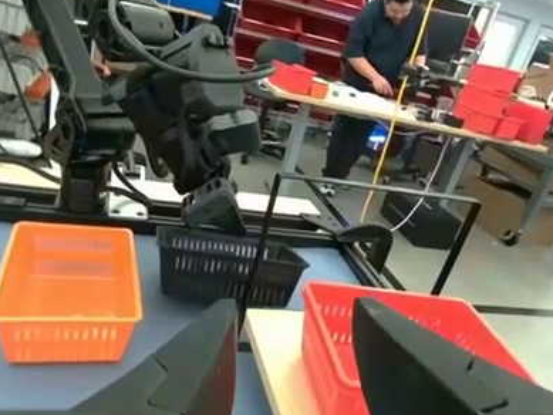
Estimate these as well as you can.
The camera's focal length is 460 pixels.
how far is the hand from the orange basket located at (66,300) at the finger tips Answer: about 38.2 centimetres
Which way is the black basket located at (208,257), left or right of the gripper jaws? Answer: left
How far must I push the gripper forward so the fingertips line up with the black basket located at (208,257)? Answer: about 33.2 centimetres
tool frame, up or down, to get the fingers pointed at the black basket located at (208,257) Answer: down
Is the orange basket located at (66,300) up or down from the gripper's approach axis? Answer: down
